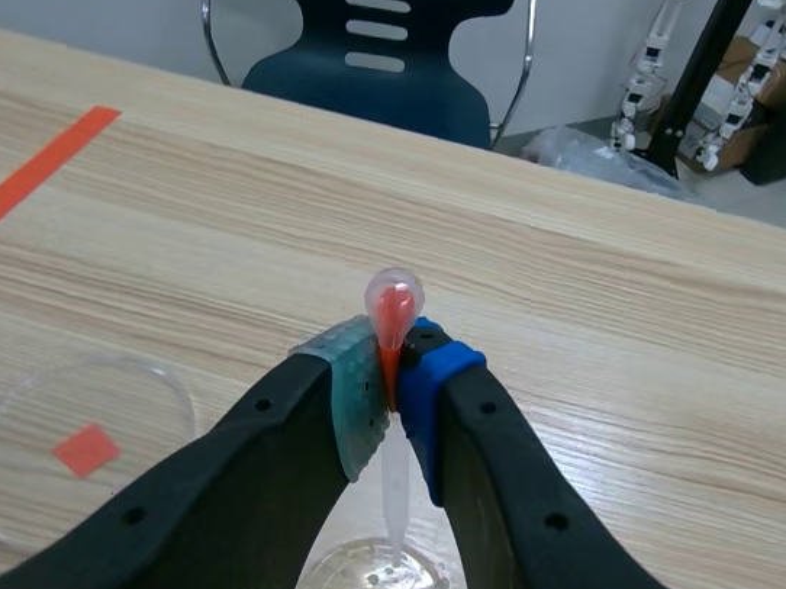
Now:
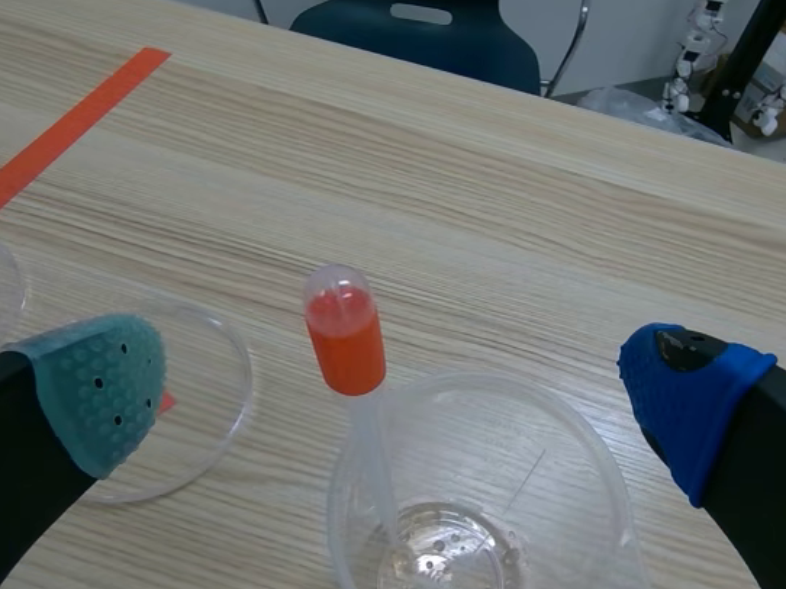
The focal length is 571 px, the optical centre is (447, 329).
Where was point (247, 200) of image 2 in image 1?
[193, 253]
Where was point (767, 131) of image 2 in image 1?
[709, 166]
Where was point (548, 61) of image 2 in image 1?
[497, 106]
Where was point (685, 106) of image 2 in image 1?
[631, 144]
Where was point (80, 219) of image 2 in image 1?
[27, 275]
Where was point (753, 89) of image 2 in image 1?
[694, 127]
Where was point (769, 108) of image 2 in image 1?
[710, 145]
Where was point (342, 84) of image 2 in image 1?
[288, 140]
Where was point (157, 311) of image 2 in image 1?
[103, 362]
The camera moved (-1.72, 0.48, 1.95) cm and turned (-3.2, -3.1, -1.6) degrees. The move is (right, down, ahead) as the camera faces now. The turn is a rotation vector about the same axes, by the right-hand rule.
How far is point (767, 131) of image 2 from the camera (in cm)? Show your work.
In image 1: (709, 166)
Lens distortion: small
Without the rotation = (709, 166) rotated by (3.2, 3.1, 1.6) degrees = (758, 134)
Disparity in x = 758 - 767 = -9 px, too small to triangulate
Estimated depth ≈ 149.3 cm
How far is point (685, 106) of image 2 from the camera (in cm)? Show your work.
In image 1: (631, 144)
Lens distortion: small
Without the rotation = (631, 144) rotated by (3.2, 3.1, 1.6) degrees = (676, 110)
Disparity in x = 676 - 685 = -9 px, too small to triangulate
Estimated depth ≈ 145.2 cm
